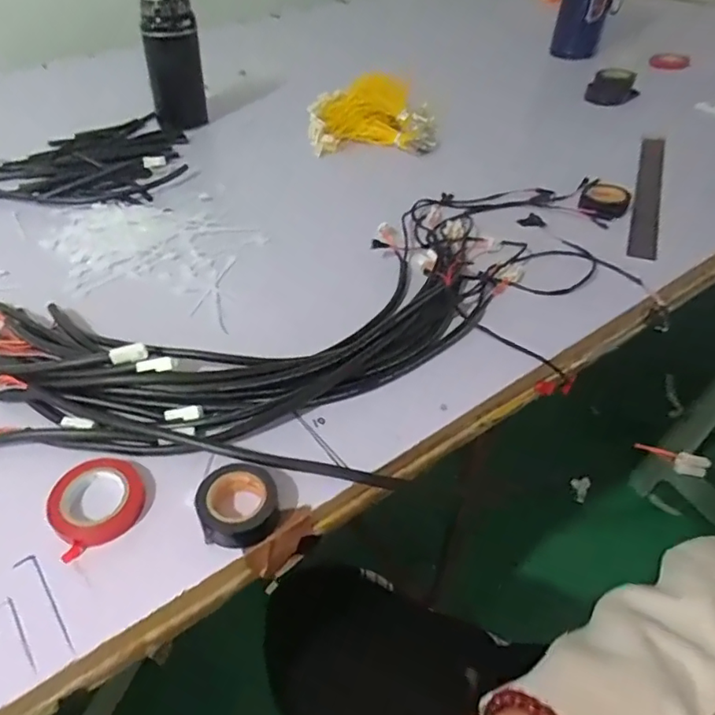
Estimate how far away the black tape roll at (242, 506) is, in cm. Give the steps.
Opposite edges: (194, 506), (279, 506)
Actual size ≈ 5.3 cm
Apparent size = 279 − 194 = 85 px
Focal length ≈ 540 px
Distance = focal length × actual size ÷ apparent size = 540 × 5.3 ÷ 85 = 33.7 cm
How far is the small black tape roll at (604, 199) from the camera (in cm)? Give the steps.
Opposite edges: (581, 192), (628, 207)
Actual size ≈ 5.4 cm
Apparent size = √((628 − 581)² + (207 − 192)²) = 49 px
Distance = focal length × actual size ÷ apparent size = 540 × 5.4 ÷ 49 = 59.5 cm
